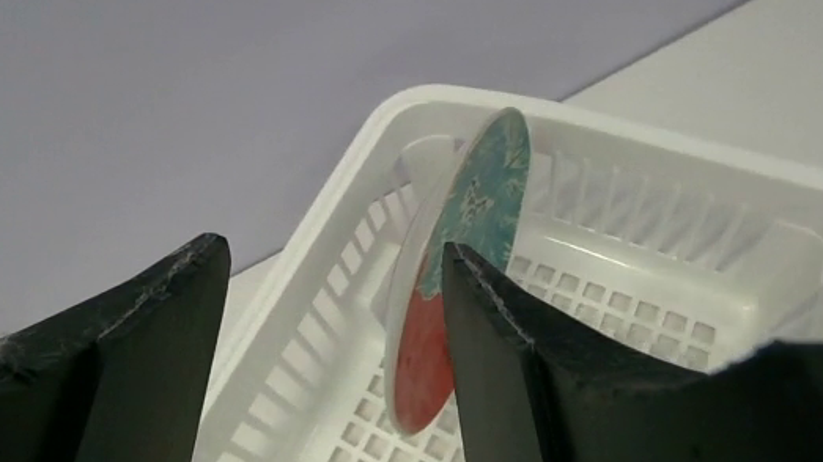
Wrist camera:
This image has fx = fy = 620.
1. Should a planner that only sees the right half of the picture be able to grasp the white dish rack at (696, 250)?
Yes
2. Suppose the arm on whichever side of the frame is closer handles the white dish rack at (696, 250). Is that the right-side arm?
Yes
